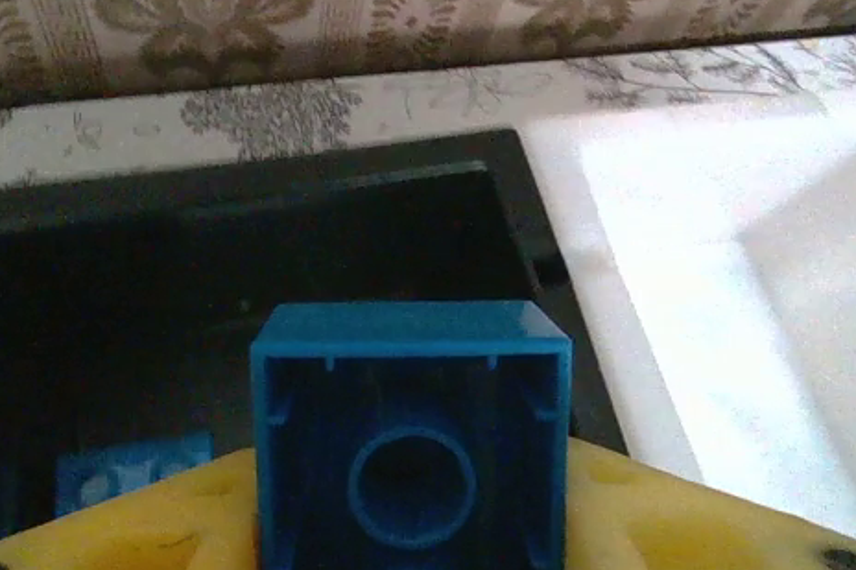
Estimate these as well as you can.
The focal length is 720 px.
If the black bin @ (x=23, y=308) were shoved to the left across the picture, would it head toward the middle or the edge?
the edge

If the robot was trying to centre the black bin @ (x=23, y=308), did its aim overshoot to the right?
yes

